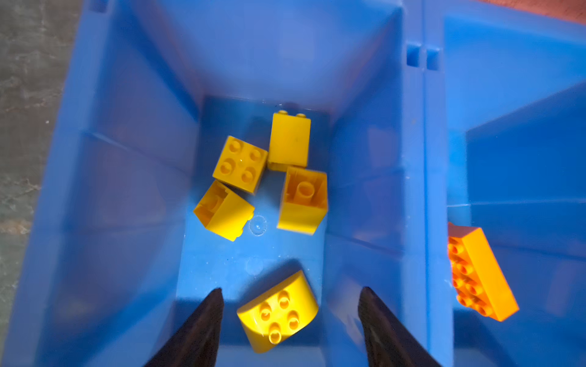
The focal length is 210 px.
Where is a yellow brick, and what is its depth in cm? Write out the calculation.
Pixel: (222, 210)
Edges: (202, 197), (243, 227)
Size in pixels = √((243 − 202)² + (227 − 197)²) = 51 px
True size ≈ 4.0 cm
Depth = focal length × true size ÷ size in pixels = 210 × 4.0 ÷ 51 = 16.5 cm
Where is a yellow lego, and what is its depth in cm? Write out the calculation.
Pixel: (281, 311)
Edges: (246, 334), (312, 292)
Size in pixels = √((312 − 246)² + (334 − 292)²) = 78 px
True size ≈ 6.0 cm
Depth = focal length × true size ÷ size in pixels = 210 × 6.0 ÷ 78 = 16.2 cm
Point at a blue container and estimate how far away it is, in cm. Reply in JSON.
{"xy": [438, 92], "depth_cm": 10.0}
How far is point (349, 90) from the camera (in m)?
0.16
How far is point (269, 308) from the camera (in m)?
0.16
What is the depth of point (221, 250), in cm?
18.1
